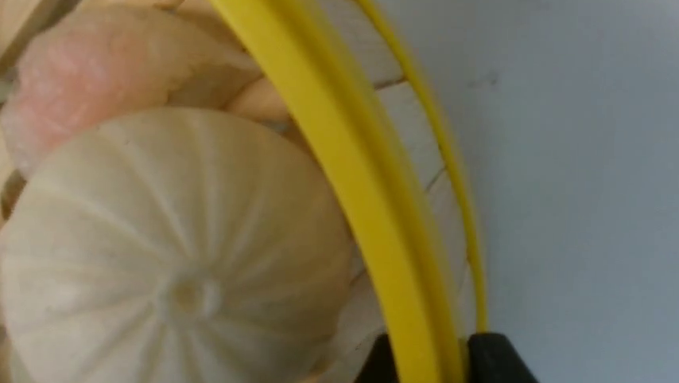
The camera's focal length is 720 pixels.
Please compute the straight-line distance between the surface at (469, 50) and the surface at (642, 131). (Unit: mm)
47
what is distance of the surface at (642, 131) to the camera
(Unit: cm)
16.9
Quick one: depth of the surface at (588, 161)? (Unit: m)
0.173
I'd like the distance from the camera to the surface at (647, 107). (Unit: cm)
16.7
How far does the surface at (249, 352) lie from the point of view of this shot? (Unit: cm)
9.8
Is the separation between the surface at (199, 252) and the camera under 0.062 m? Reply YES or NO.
NO
